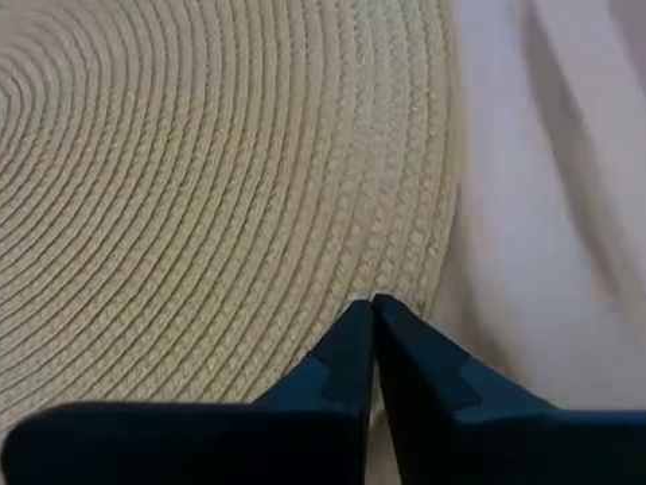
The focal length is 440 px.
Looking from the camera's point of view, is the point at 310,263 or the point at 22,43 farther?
the point at 22,43

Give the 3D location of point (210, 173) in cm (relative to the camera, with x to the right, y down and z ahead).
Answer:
(-3.5, -2.2, 13.8)

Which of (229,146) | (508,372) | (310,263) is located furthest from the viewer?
(229,146)

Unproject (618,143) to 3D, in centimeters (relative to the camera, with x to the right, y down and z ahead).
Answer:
(6.9, -2.3, 9.9)

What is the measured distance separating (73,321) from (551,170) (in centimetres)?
14.6

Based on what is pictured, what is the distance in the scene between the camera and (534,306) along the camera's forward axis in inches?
3.79

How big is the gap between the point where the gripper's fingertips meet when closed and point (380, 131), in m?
0.05

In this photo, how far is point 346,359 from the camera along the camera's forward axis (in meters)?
0.07

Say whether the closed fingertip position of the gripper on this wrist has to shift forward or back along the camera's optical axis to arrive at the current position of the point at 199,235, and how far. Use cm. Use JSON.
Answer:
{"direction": "forward", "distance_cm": 2.5}

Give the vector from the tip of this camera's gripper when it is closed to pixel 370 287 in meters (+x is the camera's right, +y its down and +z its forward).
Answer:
(-0.001, -0.009, 0.002)

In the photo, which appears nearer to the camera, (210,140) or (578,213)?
(578,213)

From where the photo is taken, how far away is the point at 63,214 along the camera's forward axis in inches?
6.08

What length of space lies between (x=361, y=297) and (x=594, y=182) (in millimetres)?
61

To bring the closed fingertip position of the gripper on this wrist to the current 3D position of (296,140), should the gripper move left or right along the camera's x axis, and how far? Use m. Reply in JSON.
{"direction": "left", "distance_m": 0.021}

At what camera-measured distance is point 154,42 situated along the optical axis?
0.16 meters

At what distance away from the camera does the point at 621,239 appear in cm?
9.4

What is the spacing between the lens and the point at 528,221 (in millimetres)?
101

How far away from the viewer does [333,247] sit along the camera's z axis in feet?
0.39

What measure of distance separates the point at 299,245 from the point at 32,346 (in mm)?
96

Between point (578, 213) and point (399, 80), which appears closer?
point (578, 213)

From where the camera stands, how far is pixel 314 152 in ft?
0.42

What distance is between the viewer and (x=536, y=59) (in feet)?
0.36

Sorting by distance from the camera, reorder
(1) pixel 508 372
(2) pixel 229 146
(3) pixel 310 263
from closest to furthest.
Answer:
(1) pixel 508 372 < (3) pixel 310 263 < (2) pixel 229 146

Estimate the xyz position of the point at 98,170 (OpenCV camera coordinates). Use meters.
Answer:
(-0.078, -0.025, 0.153)

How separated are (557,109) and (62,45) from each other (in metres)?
0.18

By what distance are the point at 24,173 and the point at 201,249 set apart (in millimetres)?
88

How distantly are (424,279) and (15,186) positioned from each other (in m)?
0.15
